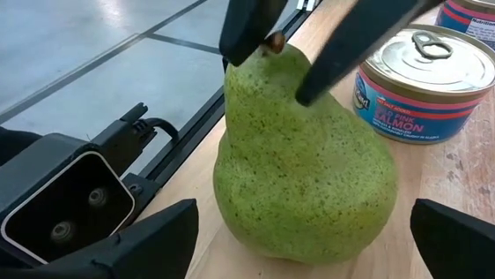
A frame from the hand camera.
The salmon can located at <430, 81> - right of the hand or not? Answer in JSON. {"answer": true}
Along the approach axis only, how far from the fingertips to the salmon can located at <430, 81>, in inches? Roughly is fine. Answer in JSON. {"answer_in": 3}
